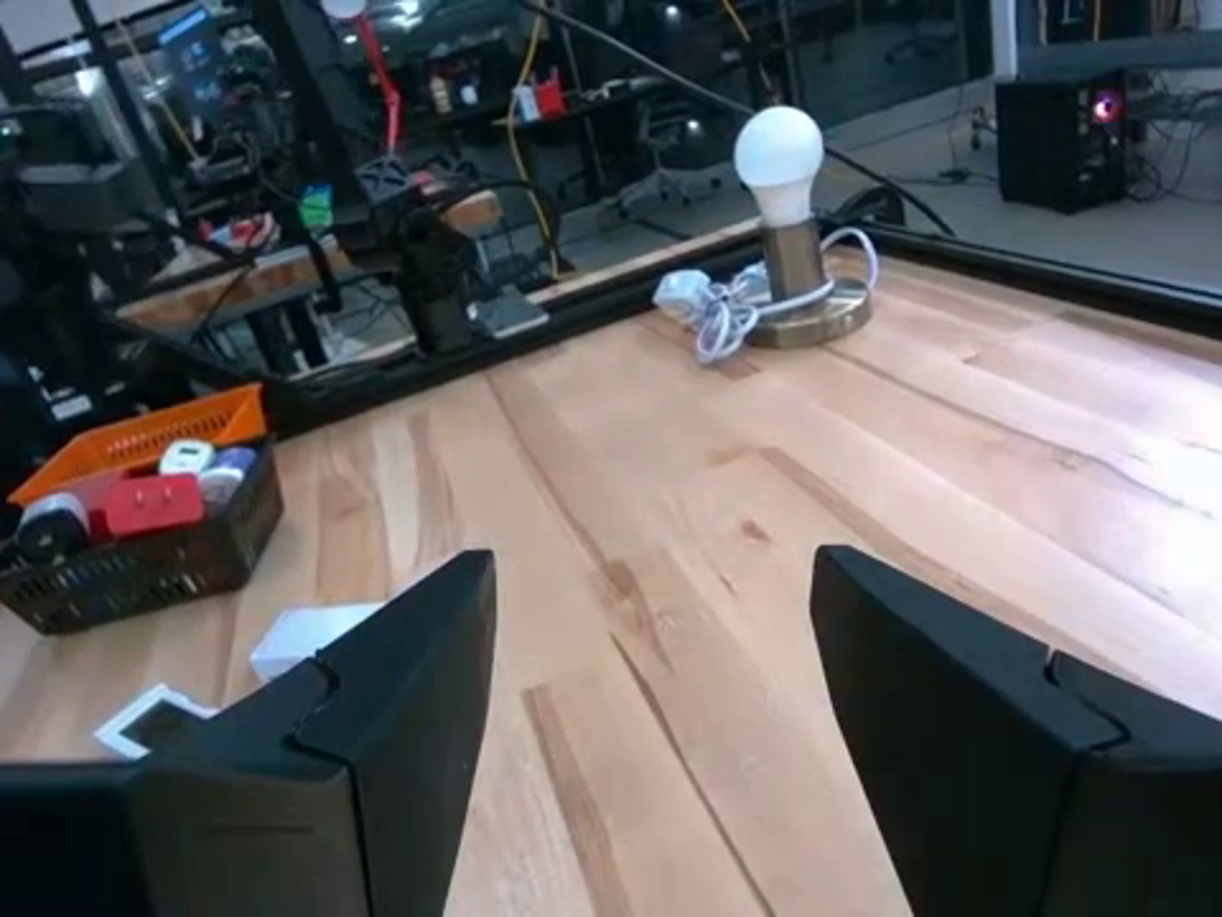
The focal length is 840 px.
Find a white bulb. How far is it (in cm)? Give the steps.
Location: (782, 141)
Edge pixels: (779, 108), (779, 225)
Size in the image = 225 - 108 = 117 px
True size ≈ 8.0 cm
Distance from the camera = focal length × true size / size in the image = 840 × 8.0 / 117 = 57.4 cm
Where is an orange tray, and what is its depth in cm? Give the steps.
Location: (222, 419)
Edge pixels: (33, 475), (260, 409)
Size in the image = √((260 - 33)² + (475 - 409)²) = 236 px
True size ≈ 16.4 cm
Distance from the camera = focal length × true size / size in the image = 840 × 16.4 / 236 = 58.4 cm
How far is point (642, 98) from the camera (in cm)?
401.4
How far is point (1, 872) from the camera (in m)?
0.036
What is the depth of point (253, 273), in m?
1.604
